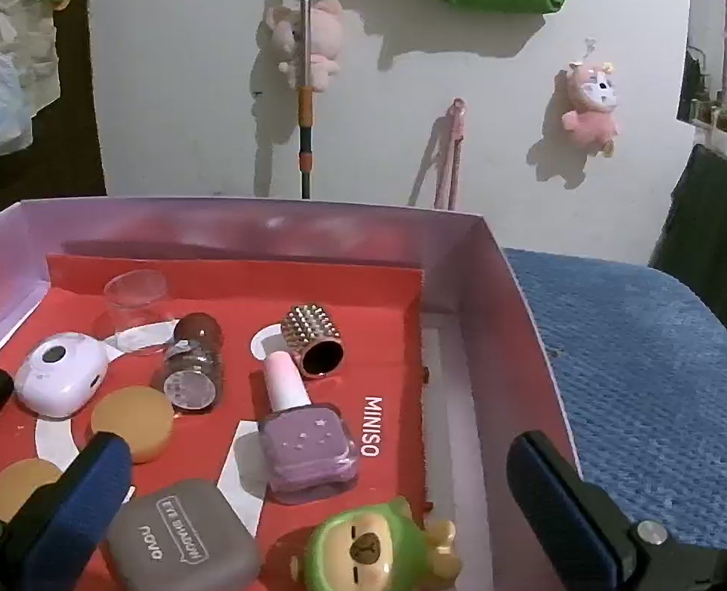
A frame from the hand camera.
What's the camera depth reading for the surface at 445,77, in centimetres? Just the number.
108.3
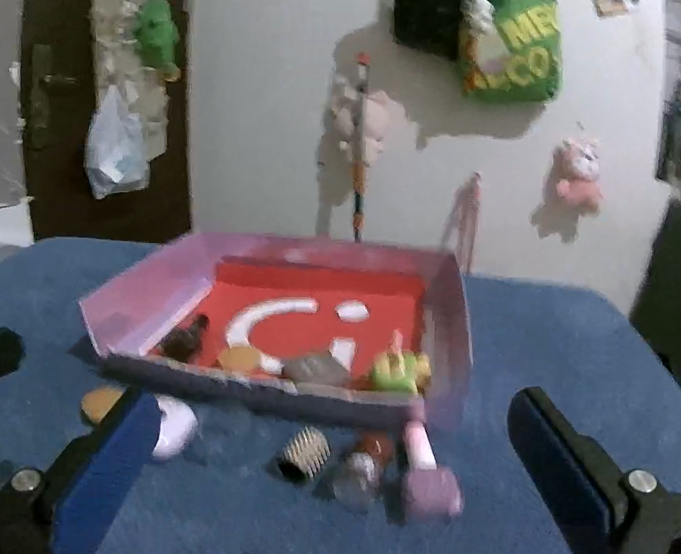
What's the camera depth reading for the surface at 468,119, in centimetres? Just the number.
128.7
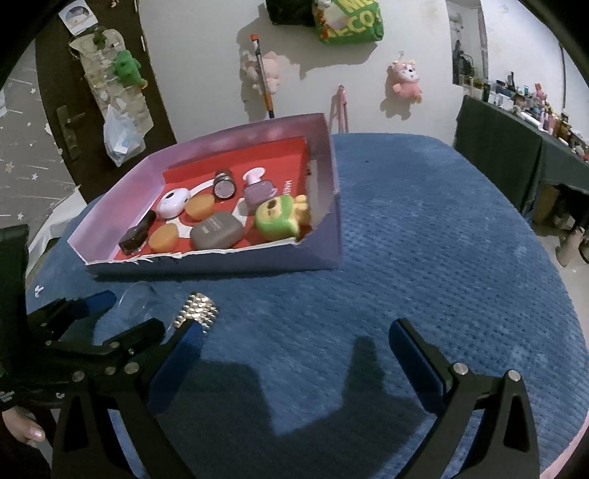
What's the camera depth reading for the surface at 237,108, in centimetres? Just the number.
107.2
